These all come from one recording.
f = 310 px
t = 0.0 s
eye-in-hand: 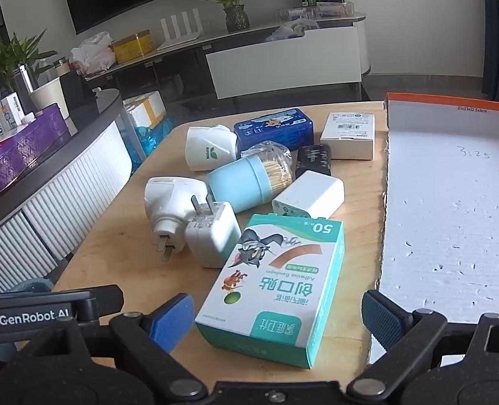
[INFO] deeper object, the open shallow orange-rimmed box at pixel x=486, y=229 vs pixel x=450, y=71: pixel x=450, y=71
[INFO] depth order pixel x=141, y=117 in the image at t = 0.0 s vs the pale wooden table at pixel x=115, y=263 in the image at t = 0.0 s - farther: pixel x=141, y=117 in the image at t = 0.0 s
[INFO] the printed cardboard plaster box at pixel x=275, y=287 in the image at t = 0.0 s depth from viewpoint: 18.0 cm
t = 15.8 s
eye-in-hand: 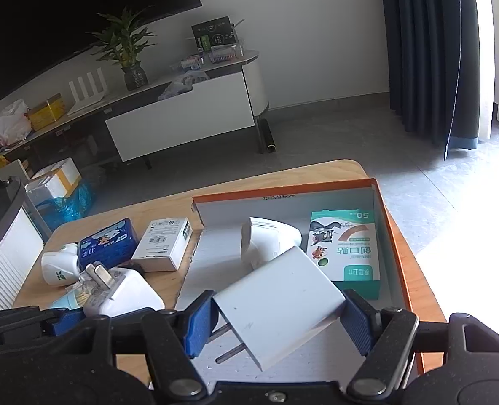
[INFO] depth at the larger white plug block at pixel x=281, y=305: 11.7 cm
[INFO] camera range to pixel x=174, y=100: 113.8 cm
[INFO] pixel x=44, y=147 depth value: 131.9 cm
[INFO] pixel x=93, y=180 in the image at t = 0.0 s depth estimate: 60.9 cm
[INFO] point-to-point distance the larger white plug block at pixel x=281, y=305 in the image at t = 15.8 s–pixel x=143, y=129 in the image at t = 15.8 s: 121.1 cm
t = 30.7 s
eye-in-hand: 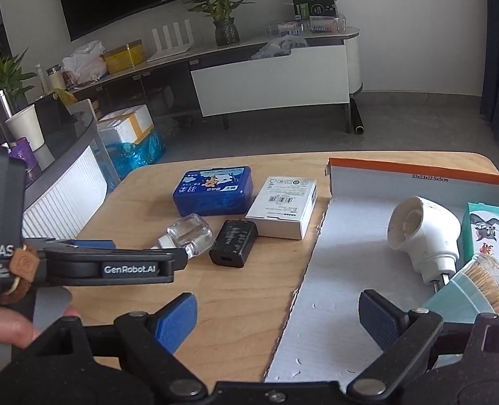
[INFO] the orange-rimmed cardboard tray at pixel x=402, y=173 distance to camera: 29.1 cm
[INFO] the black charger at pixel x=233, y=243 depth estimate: 28.8 cm
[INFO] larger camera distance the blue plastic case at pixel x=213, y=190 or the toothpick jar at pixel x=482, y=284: the blue plastic case
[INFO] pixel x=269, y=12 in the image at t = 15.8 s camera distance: 131.4 cm
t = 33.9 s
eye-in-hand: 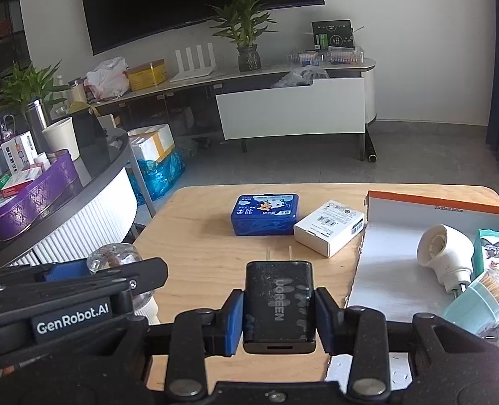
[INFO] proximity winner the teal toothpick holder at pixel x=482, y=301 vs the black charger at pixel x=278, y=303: the black charger
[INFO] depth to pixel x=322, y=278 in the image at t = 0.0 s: 17.7 cm
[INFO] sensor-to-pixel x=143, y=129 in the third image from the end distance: 119.4 cm
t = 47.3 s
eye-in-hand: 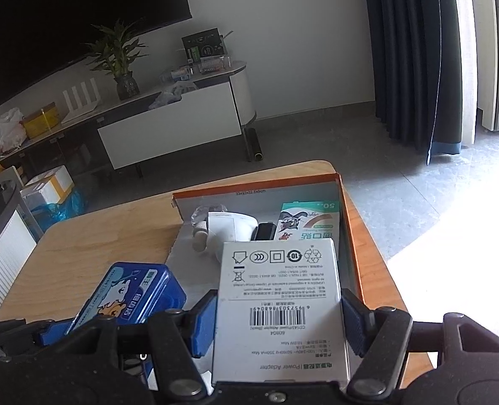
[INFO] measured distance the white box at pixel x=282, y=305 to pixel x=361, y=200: 98.6 cm
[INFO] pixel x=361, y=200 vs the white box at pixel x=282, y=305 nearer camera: the white box at pixel x=282, y=305
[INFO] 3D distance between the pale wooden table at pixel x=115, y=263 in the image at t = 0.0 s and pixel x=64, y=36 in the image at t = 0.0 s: 196.8 cm
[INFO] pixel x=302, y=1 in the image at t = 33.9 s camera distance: 124.6 cm
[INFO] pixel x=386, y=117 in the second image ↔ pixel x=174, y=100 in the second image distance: 101.8 cm
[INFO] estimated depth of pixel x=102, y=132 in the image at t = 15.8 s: 149.8 cm
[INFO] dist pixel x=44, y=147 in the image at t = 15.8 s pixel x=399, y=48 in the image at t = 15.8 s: 174.2 cm
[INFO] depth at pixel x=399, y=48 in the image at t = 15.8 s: 118.3 cm
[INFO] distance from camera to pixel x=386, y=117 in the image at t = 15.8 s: 144.8 cm
